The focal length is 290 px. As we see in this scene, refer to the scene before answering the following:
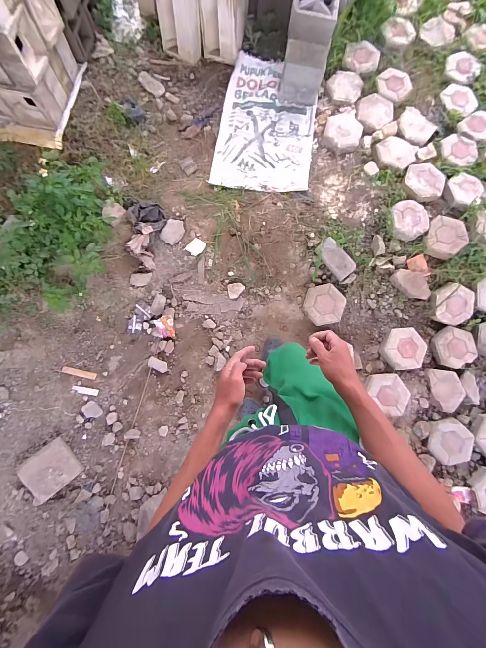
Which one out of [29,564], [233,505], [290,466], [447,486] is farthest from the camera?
[447,486]

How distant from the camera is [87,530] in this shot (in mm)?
1237

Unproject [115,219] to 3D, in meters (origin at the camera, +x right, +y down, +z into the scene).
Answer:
(-0.628, -0.510, 1.407)

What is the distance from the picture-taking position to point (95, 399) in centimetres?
139.3

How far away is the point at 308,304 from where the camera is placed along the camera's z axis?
144.8 cm

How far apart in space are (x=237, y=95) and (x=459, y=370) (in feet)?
6.114

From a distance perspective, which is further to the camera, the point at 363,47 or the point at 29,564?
the point at 363,47

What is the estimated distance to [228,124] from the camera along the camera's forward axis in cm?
155.1

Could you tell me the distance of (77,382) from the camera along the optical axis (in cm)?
138.9

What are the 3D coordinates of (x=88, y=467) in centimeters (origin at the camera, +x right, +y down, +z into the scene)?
(-71.5, 66.4, 131.5)

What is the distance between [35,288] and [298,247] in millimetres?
1280

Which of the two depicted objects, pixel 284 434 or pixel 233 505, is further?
pixel 284 434

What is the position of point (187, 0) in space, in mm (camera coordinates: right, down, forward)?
(-272, -1580, 1416)

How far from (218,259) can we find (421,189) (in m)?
1.085

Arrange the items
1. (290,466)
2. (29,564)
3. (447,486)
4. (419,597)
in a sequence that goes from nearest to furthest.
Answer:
(419,597)
(290,466)
(29,564)
(447,486)

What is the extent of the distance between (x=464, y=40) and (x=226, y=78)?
131.3 cm

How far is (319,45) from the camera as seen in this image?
1.350 meters

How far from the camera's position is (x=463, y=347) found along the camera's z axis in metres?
1.411

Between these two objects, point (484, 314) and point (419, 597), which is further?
point (484, 314)

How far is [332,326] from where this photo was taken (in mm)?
1471

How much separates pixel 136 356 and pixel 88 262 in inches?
19.81

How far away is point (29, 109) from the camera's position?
1.402 meters

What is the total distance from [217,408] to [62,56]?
1924 mm
